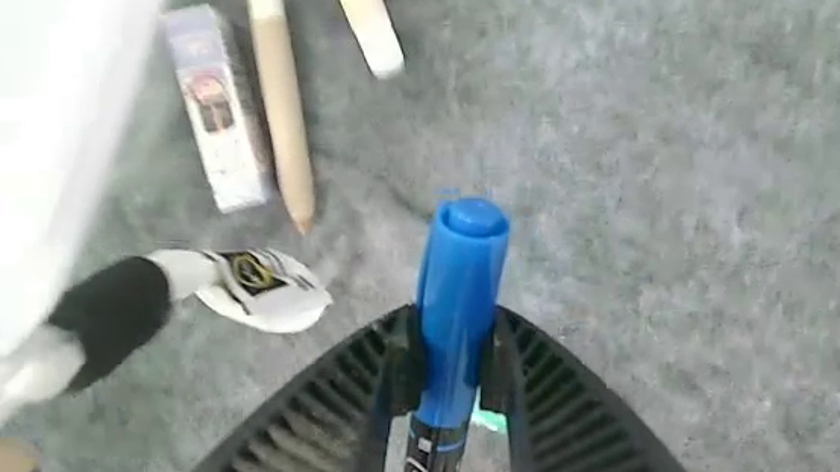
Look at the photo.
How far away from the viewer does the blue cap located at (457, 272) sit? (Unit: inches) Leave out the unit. 4.7
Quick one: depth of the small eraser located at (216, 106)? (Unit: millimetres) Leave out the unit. 214
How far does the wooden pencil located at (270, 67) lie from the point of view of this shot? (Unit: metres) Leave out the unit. 0.215
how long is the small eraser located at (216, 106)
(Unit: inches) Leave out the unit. 2.5
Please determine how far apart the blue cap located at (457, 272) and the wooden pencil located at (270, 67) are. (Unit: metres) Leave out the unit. 0.129
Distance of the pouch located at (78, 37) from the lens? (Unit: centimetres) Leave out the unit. 22.4
